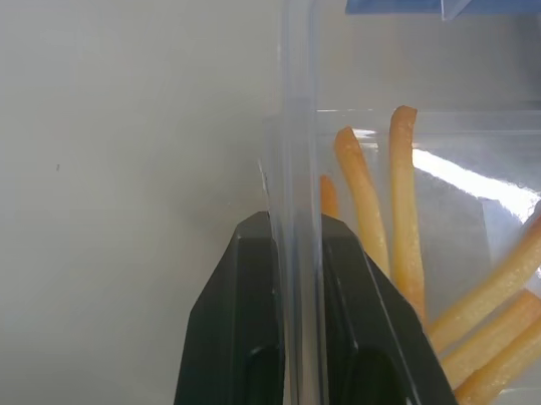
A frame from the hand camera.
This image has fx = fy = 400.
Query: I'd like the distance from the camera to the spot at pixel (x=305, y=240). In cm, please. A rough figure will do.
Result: Depth: 8 centimetres.
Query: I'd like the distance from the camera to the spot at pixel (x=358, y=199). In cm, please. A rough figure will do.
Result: Depth: 11 centimetres.
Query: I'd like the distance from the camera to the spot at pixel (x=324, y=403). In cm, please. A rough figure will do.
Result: Depth: 7 centimetres.
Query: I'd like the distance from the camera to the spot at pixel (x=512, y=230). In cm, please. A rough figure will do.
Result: Depth: 12 centimetres.
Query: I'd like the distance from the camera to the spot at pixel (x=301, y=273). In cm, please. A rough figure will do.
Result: Depth: 8 centimetres.
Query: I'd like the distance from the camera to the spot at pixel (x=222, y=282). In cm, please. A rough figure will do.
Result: Depth: 7 centimetres.
